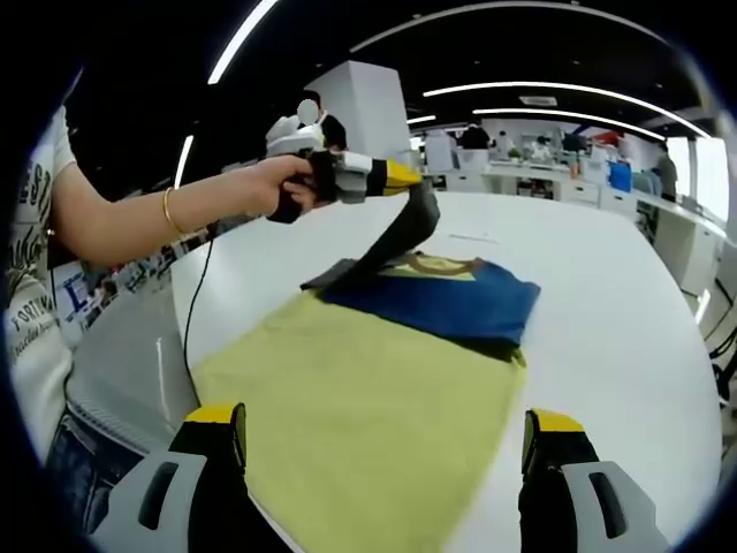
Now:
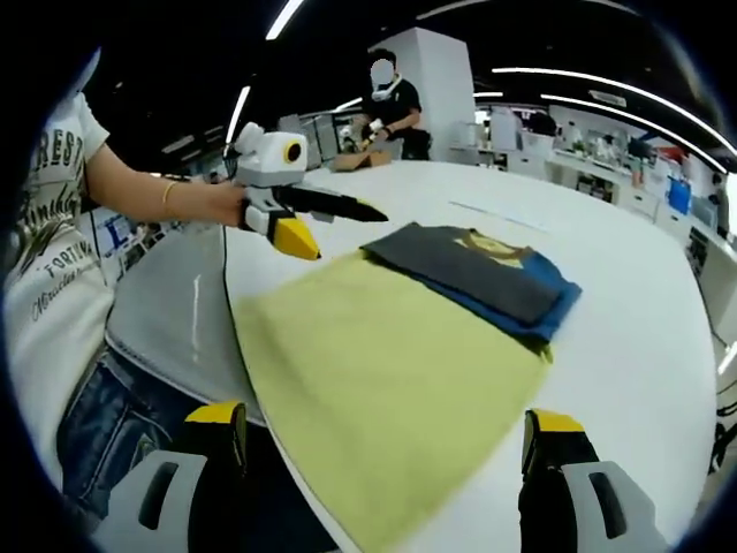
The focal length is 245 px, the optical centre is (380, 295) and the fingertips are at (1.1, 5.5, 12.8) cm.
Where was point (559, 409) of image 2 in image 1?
[556, 409]
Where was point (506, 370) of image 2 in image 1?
[479, 385]
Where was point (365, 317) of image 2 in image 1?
[321, 359]
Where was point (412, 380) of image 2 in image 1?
[382, 415]
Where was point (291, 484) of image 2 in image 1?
[284, 544]
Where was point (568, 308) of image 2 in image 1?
[530, 308]
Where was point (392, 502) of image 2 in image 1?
[392, 541]
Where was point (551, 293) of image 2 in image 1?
[509, 298]
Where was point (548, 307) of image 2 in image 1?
[509, 312]
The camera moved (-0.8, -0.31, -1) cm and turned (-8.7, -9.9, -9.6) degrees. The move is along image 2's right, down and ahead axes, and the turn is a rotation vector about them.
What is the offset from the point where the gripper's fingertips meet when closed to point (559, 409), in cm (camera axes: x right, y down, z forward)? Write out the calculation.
In image 1: (556, 409)
Lens distortion: too large to triangulate
Estimated depth: about 15.8 cm
Right of the camera: about 15.9 cm
Down from the camera: about 10.2 cm
From the fingertips = (right, down, depth) - fingertips = (15.9, 10.2, 15.8) - (1.1, 5.5, 12.8) = (14.8, 4.7, 3.0) cm
Between the fingers? no
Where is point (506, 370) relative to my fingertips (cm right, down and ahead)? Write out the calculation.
In image 1: (479, 385)
Lens distortion: too large to triangulate
Estimated depth: about 20.6 cm
Right of the camera: about 12.0 cm
Down from the camera: about 7.3 cm
From the fingertips = (right, down, depth) - fingertips = (12.0, 7.3, 20.6) - (1.1, 5.5, 12.8) = (10.9, 1.8, 7.8) cm
Between the fingers? no
